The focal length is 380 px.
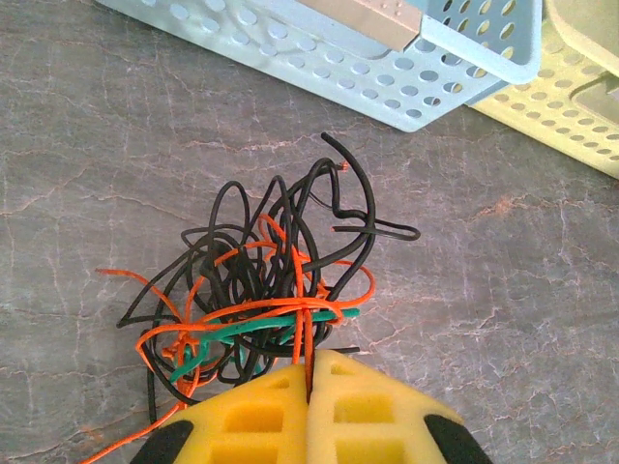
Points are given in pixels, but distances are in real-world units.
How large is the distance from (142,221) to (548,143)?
28.9cm

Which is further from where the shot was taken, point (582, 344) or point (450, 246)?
point (582, 344)

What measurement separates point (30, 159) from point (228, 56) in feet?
0.35

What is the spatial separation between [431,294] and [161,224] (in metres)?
0.16

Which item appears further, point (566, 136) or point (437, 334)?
point (566, 136)

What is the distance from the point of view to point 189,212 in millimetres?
184

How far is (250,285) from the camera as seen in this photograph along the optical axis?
0.13 m

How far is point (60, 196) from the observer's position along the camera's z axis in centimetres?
16.5

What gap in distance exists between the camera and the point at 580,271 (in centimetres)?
28.2

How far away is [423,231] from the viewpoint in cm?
23.4

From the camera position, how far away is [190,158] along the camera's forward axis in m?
0.19

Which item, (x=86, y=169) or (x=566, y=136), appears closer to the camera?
(x=86, y=169)

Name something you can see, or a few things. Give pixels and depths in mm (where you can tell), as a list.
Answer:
- cables (277, 261)
- blue basket (387, 68): 181 mm

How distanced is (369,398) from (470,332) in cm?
19.0

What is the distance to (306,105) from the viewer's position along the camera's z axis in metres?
0.22

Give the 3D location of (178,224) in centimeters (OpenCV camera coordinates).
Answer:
(-6.0, -0.4, 18.1)

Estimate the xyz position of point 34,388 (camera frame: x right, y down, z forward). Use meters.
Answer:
(-0.107, 0.061, 0.149)

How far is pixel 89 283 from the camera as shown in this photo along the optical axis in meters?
0.16
